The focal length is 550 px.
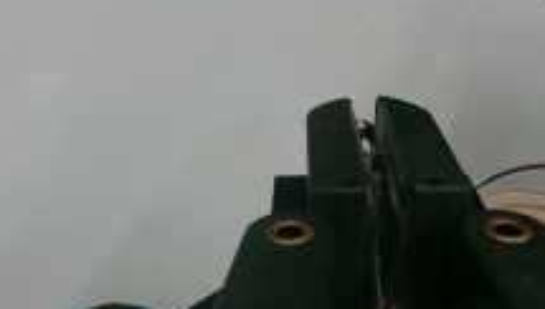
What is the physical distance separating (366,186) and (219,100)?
0.608 feet

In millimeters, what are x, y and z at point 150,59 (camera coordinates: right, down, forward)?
(-57, -45, 268)

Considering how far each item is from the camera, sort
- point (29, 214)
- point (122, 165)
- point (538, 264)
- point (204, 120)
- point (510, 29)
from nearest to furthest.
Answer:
1. point (538, 264)
2. point (29, 214)
3. point (122, 165)
4. point (204, 120)
5. point (510, 29)

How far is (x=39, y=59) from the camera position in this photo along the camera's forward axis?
9.99 inches

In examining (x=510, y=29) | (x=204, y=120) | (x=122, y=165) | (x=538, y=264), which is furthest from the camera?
(x=510, y=29)

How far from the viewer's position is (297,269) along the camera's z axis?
0.07 meters

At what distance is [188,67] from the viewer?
0.887 ft

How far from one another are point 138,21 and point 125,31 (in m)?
0.01

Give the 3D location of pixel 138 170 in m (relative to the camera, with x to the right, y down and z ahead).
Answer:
(-0.053, 0.007, 0.228)

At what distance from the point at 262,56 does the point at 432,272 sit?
0.22 metres

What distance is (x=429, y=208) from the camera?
0.08 metres

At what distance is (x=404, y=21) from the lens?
334mm

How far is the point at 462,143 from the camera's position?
27.8 cm

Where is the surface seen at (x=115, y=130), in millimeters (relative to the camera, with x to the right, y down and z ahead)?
(-65, -10, 238)

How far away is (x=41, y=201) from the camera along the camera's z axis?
211 mm

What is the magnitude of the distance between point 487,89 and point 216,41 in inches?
6.14

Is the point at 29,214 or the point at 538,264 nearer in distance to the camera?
the point at 538,264

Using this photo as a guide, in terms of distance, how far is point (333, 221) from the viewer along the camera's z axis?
0.08 m

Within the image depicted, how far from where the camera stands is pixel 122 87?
0.834 ft

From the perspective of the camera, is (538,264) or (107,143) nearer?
(538,264)

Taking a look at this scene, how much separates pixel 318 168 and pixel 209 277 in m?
0.13

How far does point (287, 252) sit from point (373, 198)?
0.076 feet

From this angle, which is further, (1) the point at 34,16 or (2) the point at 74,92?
(1) the point at 34,16
